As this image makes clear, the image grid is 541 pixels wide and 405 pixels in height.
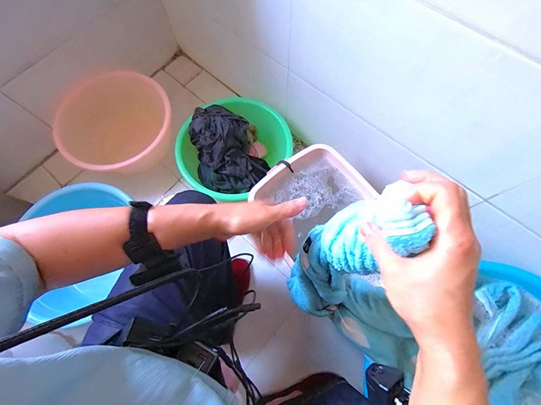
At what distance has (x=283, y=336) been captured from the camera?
0.787 metres

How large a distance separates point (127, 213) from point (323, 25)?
1.951 feet

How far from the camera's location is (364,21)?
23.07 inches

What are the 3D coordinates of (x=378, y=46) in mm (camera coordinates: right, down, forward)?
(250, -360, 613)

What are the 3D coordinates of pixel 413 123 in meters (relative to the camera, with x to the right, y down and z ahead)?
(0.356, -0.198, 0.664)

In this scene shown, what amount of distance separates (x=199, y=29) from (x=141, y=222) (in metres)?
1.166

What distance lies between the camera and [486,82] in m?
0.510

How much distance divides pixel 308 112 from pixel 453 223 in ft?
2.384

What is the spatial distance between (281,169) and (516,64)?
50.3 cm

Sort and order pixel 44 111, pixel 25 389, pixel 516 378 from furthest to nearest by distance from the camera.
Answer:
pixel 44 111 → pixel 516 378 → pixel 25 389

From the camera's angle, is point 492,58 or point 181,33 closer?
point 492,58

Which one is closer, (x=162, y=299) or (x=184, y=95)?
(x=162, y=299)

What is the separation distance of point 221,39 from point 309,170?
76.8 cm

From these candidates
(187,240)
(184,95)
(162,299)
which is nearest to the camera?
(187,240)

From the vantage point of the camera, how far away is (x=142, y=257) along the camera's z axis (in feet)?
1.071

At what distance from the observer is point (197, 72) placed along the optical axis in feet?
3.721

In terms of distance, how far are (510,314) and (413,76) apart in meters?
0.645

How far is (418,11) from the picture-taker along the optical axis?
0.534 meters

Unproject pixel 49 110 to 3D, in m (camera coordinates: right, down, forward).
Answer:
(-0.689, -0.288, 0.829)

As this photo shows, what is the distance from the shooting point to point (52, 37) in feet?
2.504

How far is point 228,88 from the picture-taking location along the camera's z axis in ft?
3.562

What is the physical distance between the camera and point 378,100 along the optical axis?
2.277 ft
